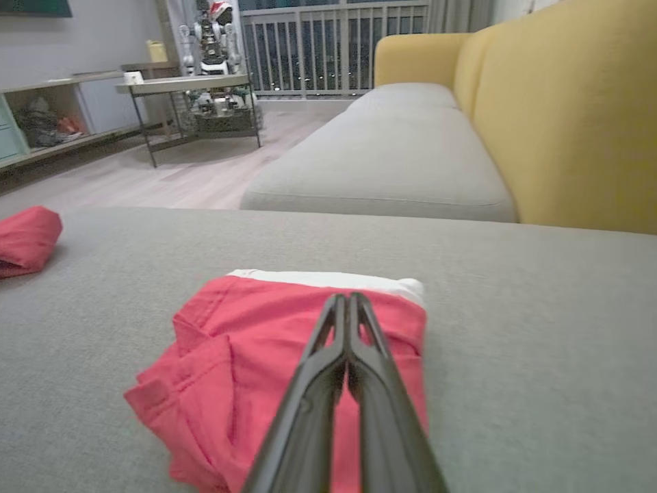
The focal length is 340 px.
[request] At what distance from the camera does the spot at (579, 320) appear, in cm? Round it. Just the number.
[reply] 25
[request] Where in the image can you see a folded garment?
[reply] (232, 356)
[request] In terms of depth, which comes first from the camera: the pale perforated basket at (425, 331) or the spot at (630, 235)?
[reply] Not found
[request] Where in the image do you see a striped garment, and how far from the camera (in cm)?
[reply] Not in this picture
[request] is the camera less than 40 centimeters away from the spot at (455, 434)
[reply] Yes
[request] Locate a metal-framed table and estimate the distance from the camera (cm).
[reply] (191, 85), 187 centimeters
